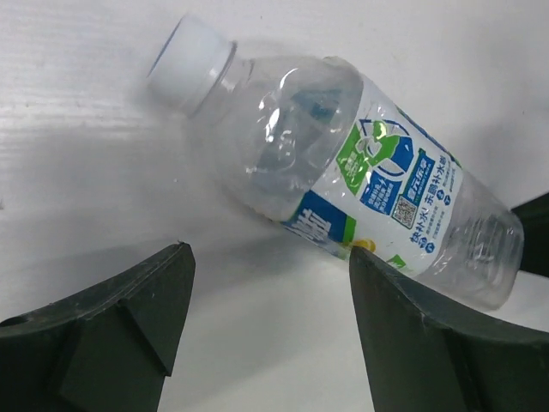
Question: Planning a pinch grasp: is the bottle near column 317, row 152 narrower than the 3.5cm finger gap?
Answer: No

